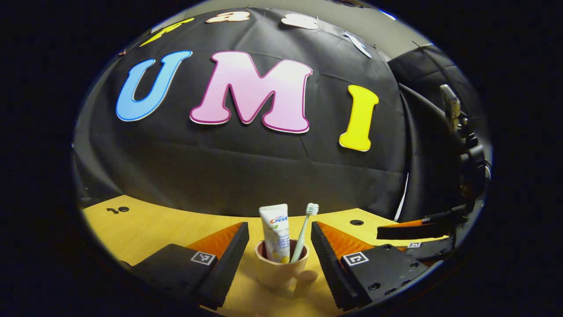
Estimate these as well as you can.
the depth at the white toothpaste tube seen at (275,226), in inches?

6.2 in

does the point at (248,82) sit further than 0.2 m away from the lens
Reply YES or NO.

YES

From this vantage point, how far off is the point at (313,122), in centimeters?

42.6 cm

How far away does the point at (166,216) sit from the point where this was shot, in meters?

0.299 m

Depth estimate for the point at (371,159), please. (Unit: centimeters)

49.5 cm

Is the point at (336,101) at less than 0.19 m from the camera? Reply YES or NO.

NO

